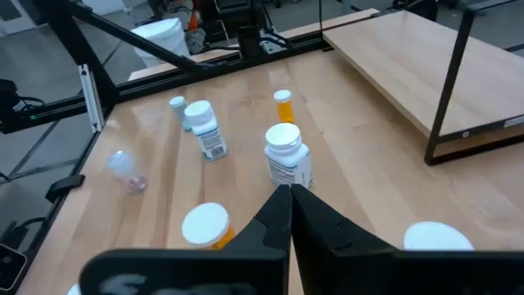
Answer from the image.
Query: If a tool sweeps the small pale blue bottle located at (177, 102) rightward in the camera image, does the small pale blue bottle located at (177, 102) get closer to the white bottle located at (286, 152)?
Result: Yes.
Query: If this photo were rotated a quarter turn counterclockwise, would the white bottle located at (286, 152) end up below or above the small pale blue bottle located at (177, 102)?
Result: Above.
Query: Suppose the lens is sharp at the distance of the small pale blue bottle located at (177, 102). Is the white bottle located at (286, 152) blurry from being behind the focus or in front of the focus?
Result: In front of the focus.
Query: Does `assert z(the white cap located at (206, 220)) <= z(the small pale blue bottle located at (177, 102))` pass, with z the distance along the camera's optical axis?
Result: Yes.
